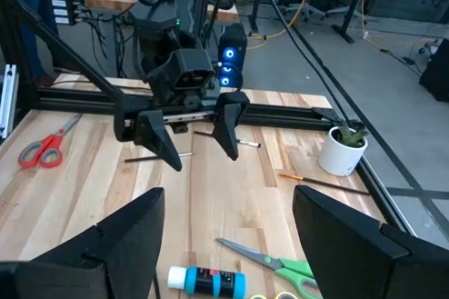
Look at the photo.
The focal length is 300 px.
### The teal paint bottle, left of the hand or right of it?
Left.

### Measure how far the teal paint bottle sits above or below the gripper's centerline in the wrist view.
22.4 cm down.

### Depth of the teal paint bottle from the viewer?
36.9 cm.

